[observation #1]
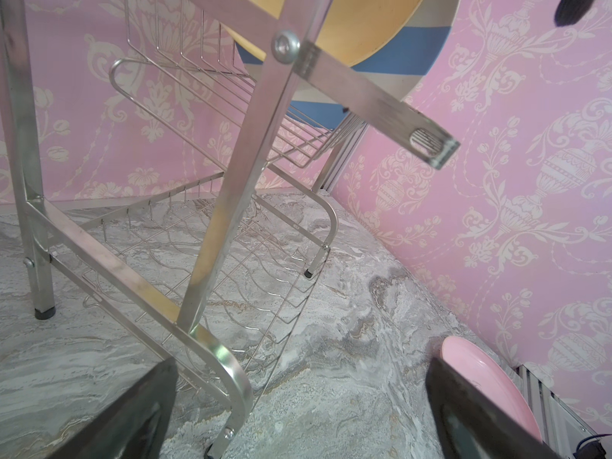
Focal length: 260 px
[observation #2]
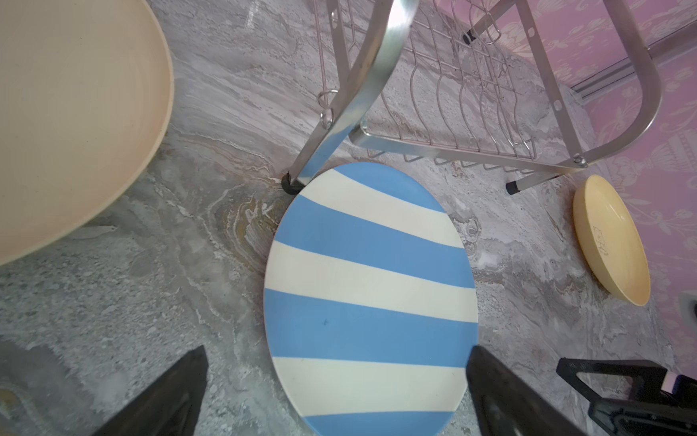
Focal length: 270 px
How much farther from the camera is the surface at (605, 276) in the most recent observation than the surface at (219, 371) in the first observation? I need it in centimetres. 22.7 centimetres
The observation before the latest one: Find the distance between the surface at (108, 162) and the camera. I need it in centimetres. 40.7 centimetres
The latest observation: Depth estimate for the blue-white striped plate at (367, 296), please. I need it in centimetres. 21.3 centimetres
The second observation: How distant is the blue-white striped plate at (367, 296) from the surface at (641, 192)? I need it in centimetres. 75.6 centimetres
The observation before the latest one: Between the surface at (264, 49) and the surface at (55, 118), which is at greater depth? the surface at (55, 118)
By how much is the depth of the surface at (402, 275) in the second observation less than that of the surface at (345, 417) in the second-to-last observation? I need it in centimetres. 11.8 centimetres
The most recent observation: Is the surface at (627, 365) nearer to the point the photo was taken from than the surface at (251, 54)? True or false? false
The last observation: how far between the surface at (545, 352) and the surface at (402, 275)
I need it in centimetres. 22.1 centimetres
